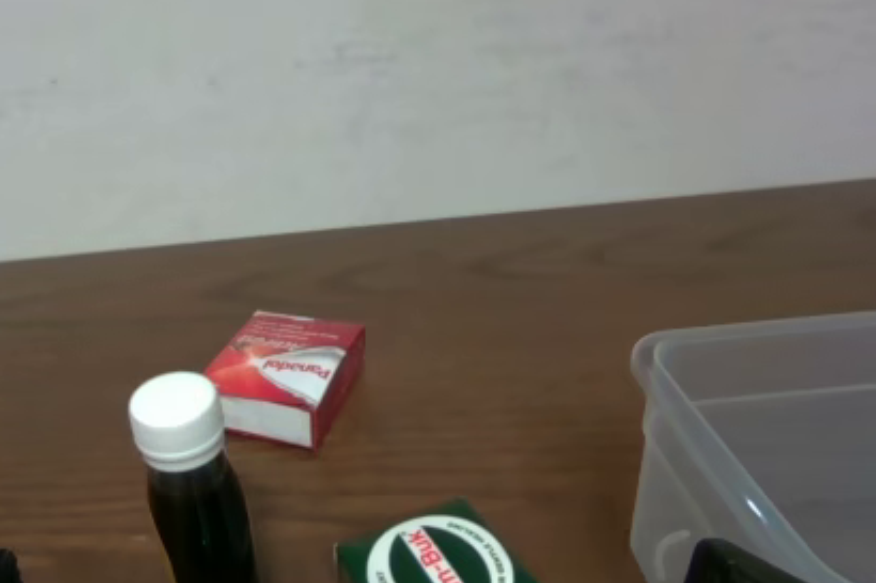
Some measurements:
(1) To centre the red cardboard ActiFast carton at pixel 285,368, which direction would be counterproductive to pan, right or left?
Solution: right
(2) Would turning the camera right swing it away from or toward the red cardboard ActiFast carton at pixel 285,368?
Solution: away from
